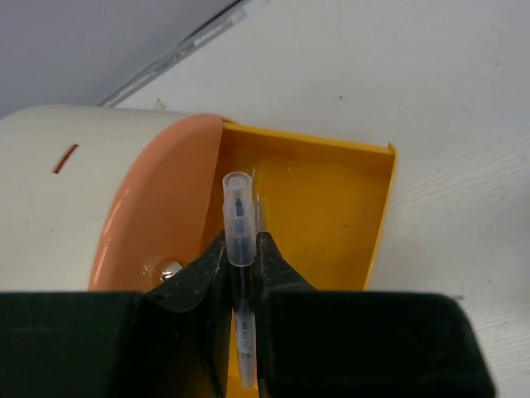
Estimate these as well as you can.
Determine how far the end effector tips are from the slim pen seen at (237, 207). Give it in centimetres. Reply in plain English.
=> Measured from the fingertips, the slim pen seen at (237, 207) is 4.4 centimeters away.
